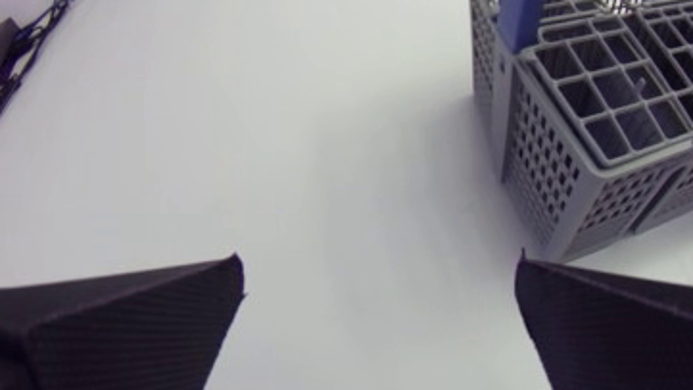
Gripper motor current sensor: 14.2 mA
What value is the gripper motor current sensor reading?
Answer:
The gripper motor current sensor reads 14.2 mA.
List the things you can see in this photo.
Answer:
I can see a grey plastic basket with a blue part, a white surface, two dark ridged gripper fingers and some dark cables.
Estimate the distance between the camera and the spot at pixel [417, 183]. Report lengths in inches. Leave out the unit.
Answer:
11.2
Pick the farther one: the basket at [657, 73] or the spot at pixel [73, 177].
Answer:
spot at pixel [73, 177]
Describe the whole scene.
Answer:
The camera looks down on a mostly bare, pale surface, with two dark gripper fingers reaching in from the bottom corners. A grey plastic basket with a gridded top stands at the upper right, and some dark cables run across the upper left corner.
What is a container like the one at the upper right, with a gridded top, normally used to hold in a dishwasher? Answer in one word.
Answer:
Cutlery
